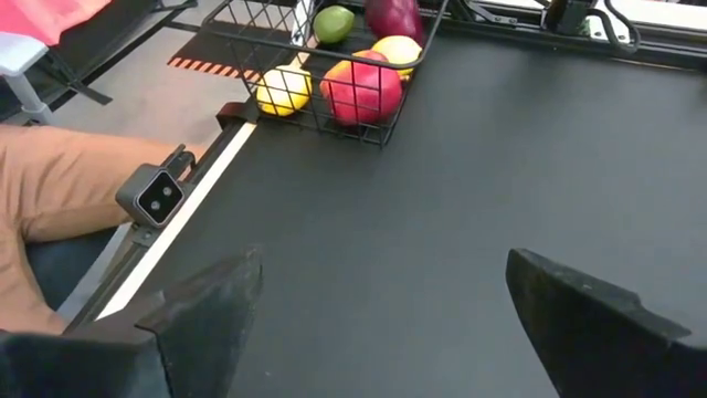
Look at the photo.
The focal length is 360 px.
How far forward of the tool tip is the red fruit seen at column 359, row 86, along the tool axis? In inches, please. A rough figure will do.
Approx. 11 inches.
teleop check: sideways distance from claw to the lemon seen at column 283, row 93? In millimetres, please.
Around 98 millimetres to the left.
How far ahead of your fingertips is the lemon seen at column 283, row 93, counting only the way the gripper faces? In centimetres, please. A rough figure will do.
The lemon seen at column 283, row 93: 34 centimetres.
